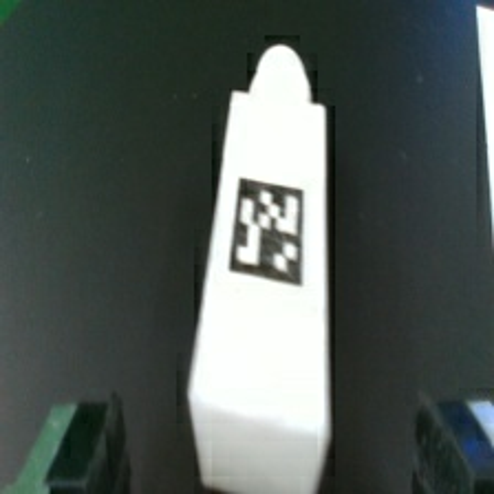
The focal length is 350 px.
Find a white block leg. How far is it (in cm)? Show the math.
Pixel: (265, 265)
Edges: (208, 271), (325, 269)
Span in pixels = √((325 - 208)² + (271 - 269)²) = 117 px
Actual span ≈ 3.0 cm
Distance from the camera = focal length × actual span / span in pixels = 350 × 3.0 / 117 = 9.0 cm
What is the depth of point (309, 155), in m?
0.107
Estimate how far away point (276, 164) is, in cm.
10.5
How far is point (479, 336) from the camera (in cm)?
11.8
